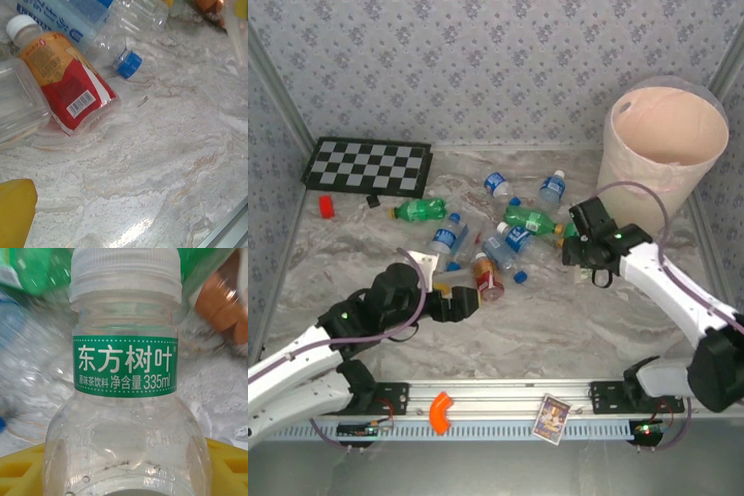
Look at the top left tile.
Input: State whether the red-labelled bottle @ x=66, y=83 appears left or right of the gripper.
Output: Left.
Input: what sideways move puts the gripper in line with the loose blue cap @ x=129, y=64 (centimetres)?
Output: Left by 3.0 centimetres.
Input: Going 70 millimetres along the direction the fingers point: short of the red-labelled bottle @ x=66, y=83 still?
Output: Yep.
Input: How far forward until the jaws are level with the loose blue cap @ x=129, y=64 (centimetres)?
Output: About 20.5 centimetres.
